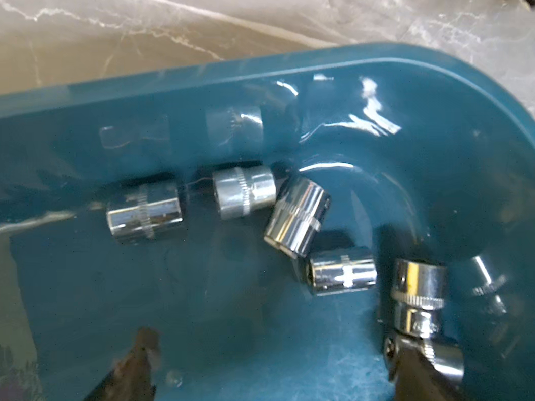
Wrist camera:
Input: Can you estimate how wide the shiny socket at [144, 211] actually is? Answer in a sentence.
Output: The span of the shiny socket at [144, 211] from edge to edge is 2.6 cm.
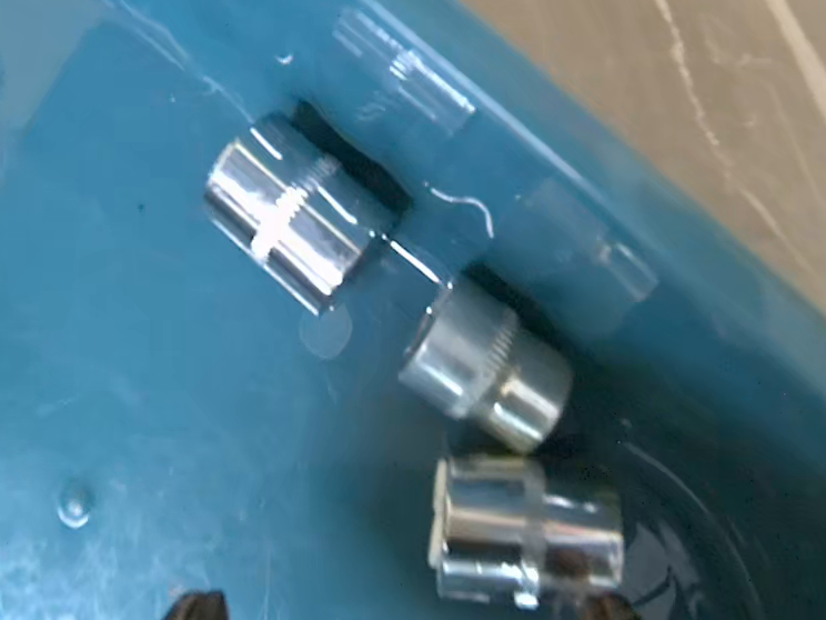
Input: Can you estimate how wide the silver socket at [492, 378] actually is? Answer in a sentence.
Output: The span of the silver socket at [492, 378] from edge to edge is 1.6 cm.
